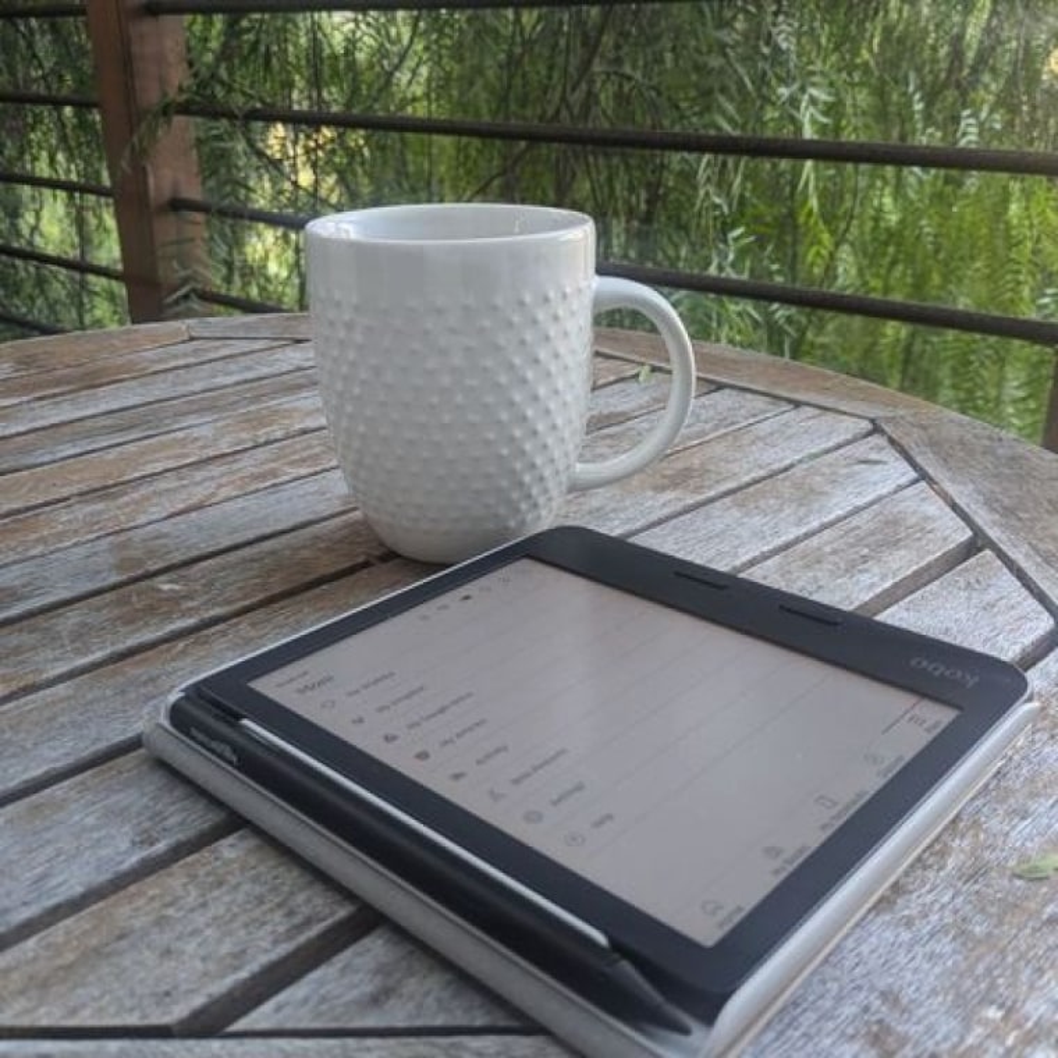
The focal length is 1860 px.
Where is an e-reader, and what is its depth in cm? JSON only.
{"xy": [613, 758], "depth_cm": 43.3}
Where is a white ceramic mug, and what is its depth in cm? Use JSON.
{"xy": [469, 366], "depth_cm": 54.5}
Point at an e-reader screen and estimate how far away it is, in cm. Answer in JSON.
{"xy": [617, 737], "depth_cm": 44.2}
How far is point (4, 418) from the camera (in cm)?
75.1
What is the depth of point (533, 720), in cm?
45.1
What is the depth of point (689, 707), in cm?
45.4
